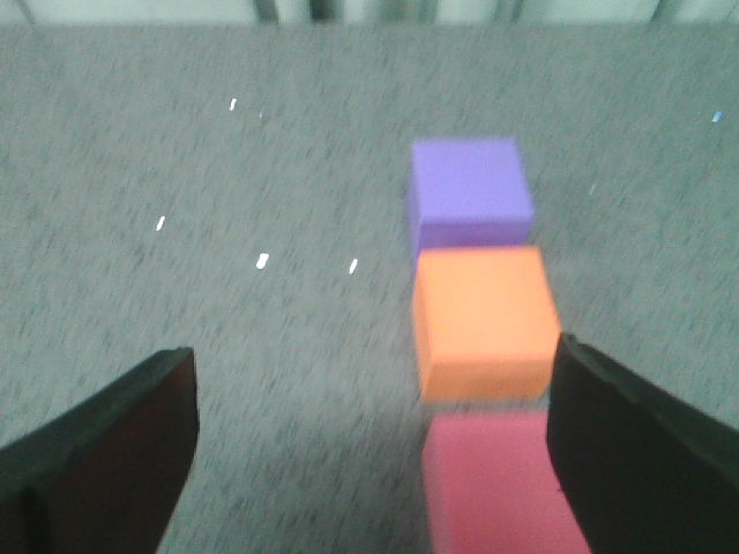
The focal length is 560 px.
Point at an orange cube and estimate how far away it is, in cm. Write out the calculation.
Position in the image: (486, 320)
Endpoints: (484, 248), (490, 399)
Apparent size = √((490 - 484)² + (399 - 248)²) = 151 px
Actual size ≈ 7.9 cm
Distance = focal length × actual size / apparent size = 560 × 7.9 / 151 = 29.3 cm
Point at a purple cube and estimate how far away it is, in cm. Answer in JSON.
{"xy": [468, 193], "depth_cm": 31.0}
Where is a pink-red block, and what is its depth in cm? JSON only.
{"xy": [497, 501], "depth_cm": 22.3}
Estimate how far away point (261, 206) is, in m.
0.380
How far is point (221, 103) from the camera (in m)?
0.437
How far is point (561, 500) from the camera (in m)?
0.223
